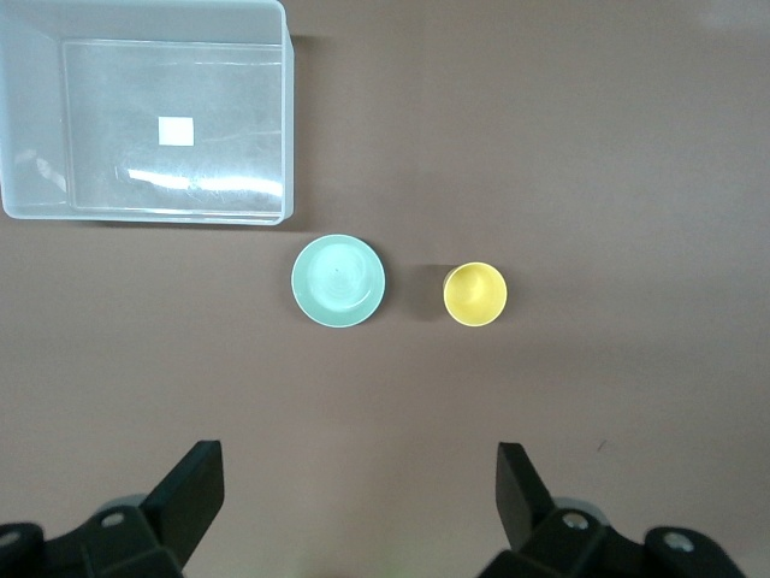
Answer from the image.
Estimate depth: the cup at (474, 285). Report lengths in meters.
0.626m
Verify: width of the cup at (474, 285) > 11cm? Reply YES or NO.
NO
